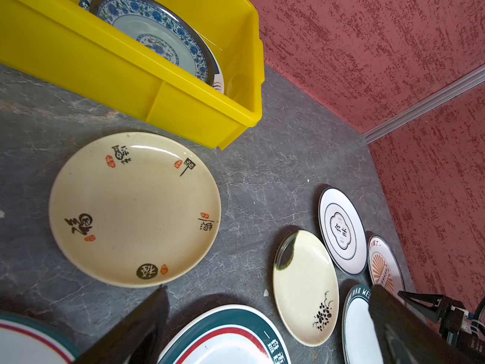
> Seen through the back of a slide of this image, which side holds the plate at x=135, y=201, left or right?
Right
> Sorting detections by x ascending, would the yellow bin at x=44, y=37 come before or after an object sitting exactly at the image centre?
Before
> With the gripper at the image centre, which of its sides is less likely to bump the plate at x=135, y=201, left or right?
Right
